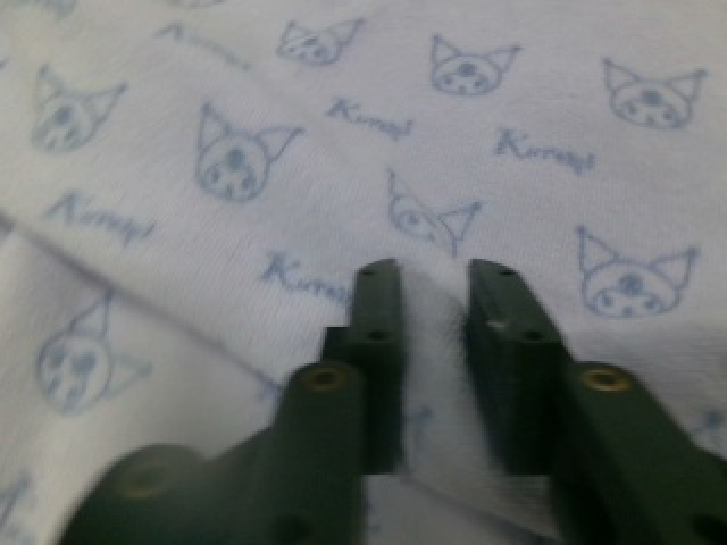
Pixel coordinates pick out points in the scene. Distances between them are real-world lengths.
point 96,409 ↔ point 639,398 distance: 0.10 metres
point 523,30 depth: 0.16 metres
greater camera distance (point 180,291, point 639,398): point 180,291
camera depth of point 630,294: 0.10 metres
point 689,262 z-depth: 0.10 metres
